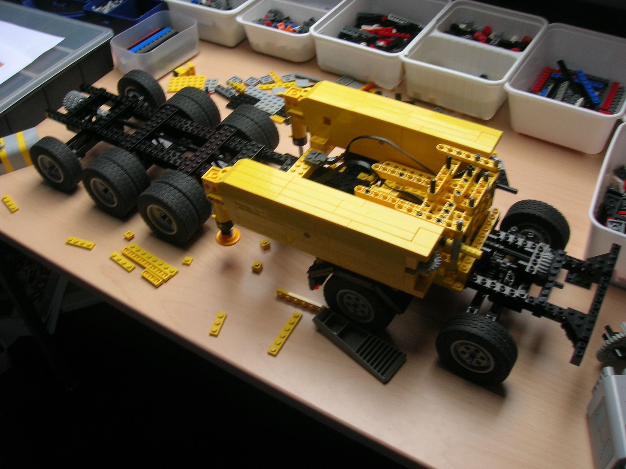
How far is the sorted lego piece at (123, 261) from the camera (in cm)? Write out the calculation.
Edges: (111, 253), (133, 269)
True span ~ 2.7 cm
Span in the image = sqrt((133 - 111)**2 + (269 - 253)**2) = 27 px
Focal length ~ 610 px
Depth = focal length * true span / span in the image = 610 * 2.7 / 27 = 61.0 cm
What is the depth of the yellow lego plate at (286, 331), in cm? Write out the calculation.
Edges: (298, 312), (270, 354)
True span ~ 4.5 cm
Span in the image = sqrt((298 - 270)**2 + (354 - 312)**2) = 50 px
Depth = focal length * true span / span in the image = 610 * 4.5 / 50 = 54.9 cm
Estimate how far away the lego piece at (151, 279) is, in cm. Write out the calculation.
Edges: (142, 270), (160, 284)
True span ~ 2.2 cm
Span in the image = sqrt((160 - 142)**2 + (284 - 270)**2) = 23 px
Depth = focal length * true span / span in the image = 610 * 2.2 / 23 = 58.3 cm
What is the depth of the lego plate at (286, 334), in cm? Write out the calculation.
Edges: (298, 312), (270, 354)
True span ~ 4.5 cm
Span in the image = sqrt((298 - 270)**2 + (354 - 312)**2) = 50 px
Depth = focal length * true span / span in the image = 610 * 4.5 / 50 = 54.9 cm
